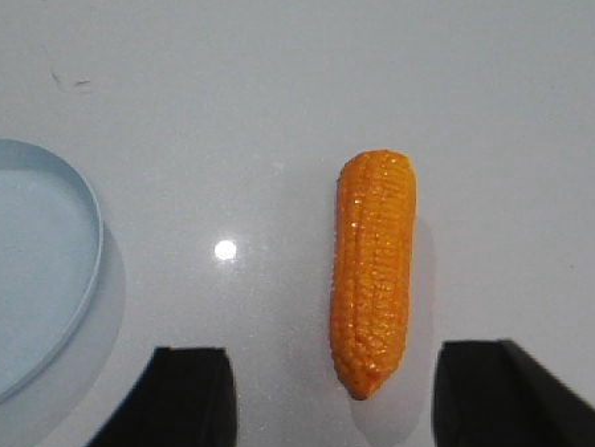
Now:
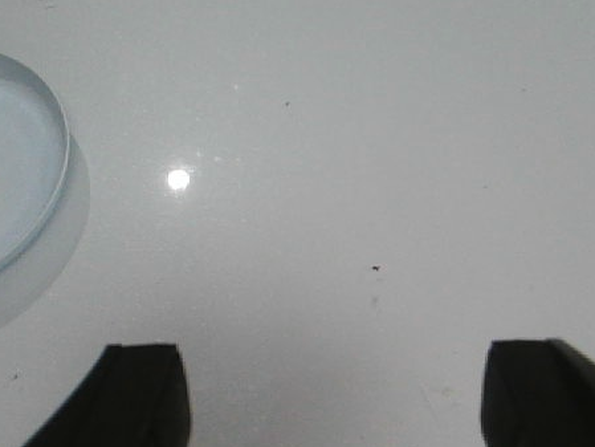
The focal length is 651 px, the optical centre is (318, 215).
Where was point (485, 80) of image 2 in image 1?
[534, 142]
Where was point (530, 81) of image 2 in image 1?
[583, 140]
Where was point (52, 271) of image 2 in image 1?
[88, 372]
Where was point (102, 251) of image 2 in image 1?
[140, 347]
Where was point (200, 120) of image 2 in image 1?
[238, 200]
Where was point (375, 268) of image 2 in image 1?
hidden
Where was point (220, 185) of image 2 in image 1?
[262, 268]
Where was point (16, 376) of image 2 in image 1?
out of view
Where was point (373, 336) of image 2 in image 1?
out of view
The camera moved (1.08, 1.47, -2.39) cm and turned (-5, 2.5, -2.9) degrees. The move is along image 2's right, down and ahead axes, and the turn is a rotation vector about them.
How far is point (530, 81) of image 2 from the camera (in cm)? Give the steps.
Same point in image 1: (583, 140)
Lens distortion: small
With the camera's turn undone = (583, 140) rotated by (5, -2.5, 2.9) degrees = (558, 96)
Shift in x = 558 − 530 = 28 px
Pixels from centre = 558 − 318 = 240 px
Depth = (focal length × move right − pixels from centre × move ahead) / shift = (651 × 1.08 − 240 × (-2.39)) / 28 = (703.08 − (-573.6)) / 28 = 1276.68 / 28 = 45.6 cm
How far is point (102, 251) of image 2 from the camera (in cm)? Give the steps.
Same point in image 1: (140, 347)
Lens distortion: small
With the camera's turn undone = (140, 347) rotated by (5, -2.5, 2.9) degrees = (107, 280)
Shift in y = 280 − 251 = 29 px
Pixels from centre = 280 − 215 = 65 px
Depth = (focal length × move down − pixels from centre × move ahead) / shift = (651 × 1.47 − 65 × (-2.39)) / 29 = (956.97 − (-155.35)) / 29 = 1112.32 / 29 = 38.4 cm
